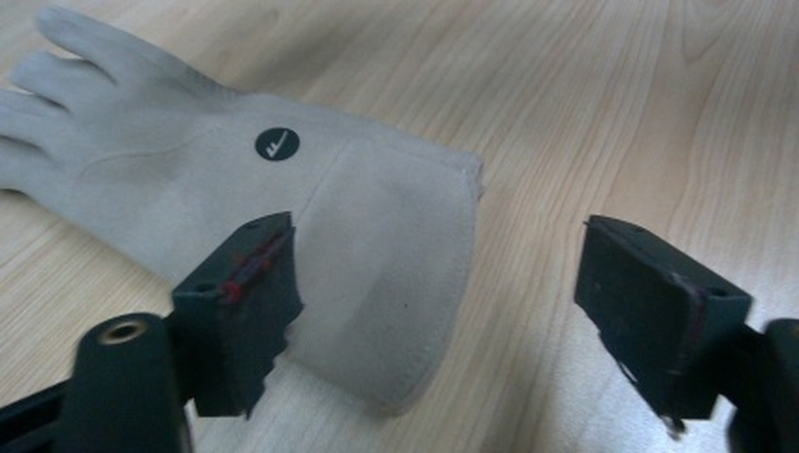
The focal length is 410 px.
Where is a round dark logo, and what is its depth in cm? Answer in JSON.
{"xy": [277, 140], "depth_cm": 16.9}
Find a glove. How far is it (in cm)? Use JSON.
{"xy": [163, 155], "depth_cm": 16.7}
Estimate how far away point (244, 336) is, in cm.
7.1
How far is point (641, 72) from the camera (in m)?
0.18
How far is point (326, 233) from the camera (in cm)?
13.9
